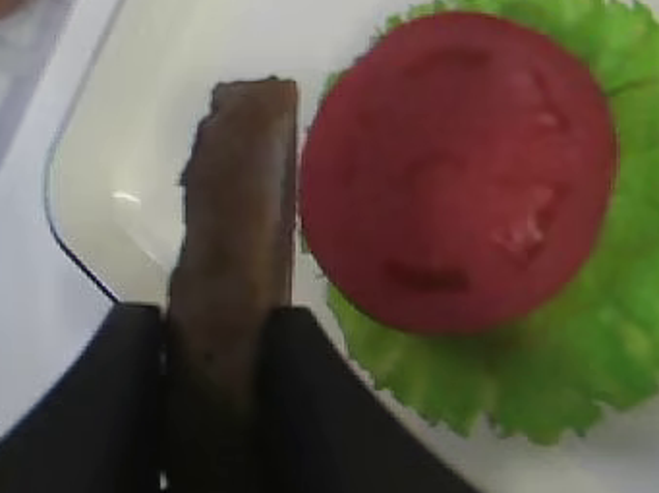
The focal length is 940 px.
A string stretched from the surface at column 116, row 422 to the surface at column 325, row 180 would measure 179 millimetres.
A string stretched from the surface at column 453, row 207 to the surface at column 217, row 416 would measure 147 millimetres.
A string stretched from the surface at column 304, row 97 to the surface at column 130, row 366 would measure 217 millimetres.
In this image, the surface at column 304, row 97 is behind the surface at column 217, row 416 by roughly 197 millimetres.
Of the surface at column 325, row 180 and the surface at column 130, row 366, the shallower in depth is the surface at column 130, row 366.
Of the surface at column 116, row 422 and the surface at column 453, row 207, the camera is closer to the surface at column 116, row 422.
In this image, the depth of the surface at column 375, row 360 is roughly 261 millimetres.
